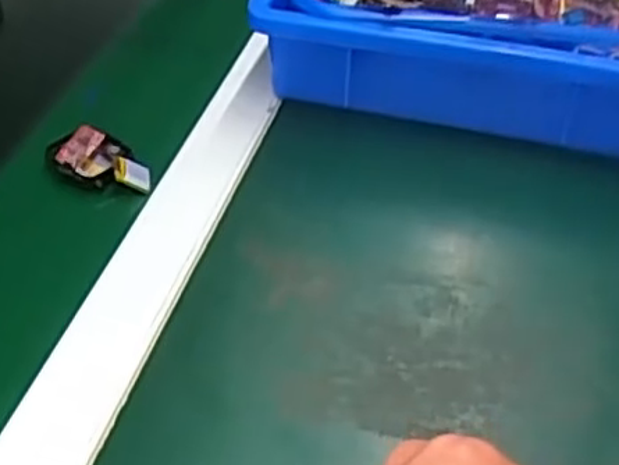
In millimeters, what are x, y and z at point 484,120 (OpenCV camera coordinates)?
(99, -64, 502)

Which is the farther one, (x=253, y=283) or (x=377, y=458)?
(x=253, y=283)

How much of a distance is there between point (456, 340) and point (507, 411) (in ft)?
0.137

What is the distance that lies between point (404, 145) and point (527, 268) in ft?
0.382

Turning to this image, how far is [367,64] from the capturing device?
49.2 centimetres

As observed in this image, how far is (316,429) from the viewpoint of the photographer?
1.180ft

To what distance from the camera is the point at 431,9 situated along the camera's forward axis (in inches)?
19.27

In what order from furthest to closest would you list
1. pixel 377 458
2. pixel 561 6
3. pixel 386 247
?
pixel 561 6 → pixel 386 247 → pixel 377 458

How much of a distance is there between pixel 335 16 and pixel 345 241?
0.421 ft

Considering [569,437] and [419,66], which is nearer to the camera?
[569,437]

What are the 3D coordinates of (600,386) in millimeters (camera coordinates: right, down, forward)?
(125, 66, 384)

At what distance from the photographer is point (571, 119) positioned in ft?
1.586

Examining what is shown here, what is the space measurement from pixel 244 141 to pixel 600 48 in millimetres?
207

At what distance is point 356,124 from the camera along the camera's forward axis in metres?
0.527

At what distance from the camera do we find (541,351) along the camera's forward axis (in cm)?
39.6

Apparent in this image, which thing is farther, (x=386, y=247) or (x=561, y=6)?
(x=561, y=6)

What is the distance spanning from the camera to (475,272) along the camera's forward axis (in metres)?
0.435

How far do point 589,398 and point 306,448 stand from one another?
12.4 centimetres

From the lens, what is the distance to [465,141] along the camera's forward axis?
51.3cm

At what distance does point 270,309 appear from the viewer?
40.9 cm

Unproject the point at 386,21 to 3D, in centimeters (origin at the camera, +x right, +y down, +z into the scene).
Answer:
(4.2, -11.5, 48.2)

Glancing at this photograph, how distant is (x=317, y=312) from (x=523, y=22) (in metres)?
0.199

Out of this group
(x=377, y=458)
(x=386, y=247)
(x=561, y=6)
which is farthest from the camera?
(x=561, y=6)
